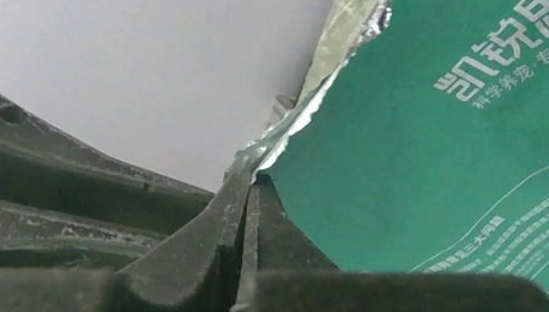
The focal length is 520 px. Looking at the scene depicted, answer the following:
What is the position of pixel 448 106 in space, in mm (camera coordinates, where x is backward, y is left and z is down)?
(-140, -47, -14)

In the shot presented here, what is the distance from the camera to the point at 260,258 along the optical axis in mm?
84

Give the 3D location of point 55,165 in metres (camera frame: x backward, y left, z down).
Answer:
(-0.165, 0.070, 0.003)

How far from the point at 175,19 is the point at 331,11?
0.218 metres

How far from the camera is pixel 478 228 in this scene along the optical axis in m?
0.165

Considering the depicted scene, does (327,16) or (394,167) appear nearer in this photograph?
(394,167)

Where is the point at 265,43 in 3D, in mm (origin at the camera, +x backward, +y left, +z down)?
(-750, 13, -164)

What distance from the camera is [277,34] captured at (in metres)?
0.749

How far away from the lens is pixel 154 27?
2.197 feet

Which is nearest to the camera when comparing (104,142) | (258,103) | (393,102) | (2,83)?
(393,102)

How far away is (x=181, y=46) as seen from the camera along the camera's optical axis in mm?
700

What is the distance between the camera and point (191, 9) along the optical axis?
0.677 meters

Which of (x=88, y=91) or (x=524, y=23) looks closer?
(x=524, y=23)

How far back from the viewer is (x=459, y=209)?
0.160 m

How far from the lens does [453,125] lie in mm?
144

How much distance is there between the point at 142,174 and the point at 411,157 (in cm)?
8.6

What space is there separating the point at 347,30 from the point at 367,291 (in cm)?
68.5

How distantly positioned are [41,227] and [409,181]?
0.358ft

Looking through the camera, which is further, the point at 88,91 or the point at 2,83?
the point at 88,91

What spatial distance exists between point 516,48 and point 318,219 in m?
0.071

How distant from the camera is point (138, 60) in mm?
686

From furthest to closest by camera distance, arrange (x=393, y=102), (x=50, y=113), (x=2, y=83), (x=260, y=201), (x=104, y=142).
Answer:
(x=104, y=142), (x=50, y=113), (x=2, y=83), (x=393, y=102), (x=260, y=201)

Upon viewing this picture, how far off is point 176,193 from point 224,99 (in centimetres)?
61.4
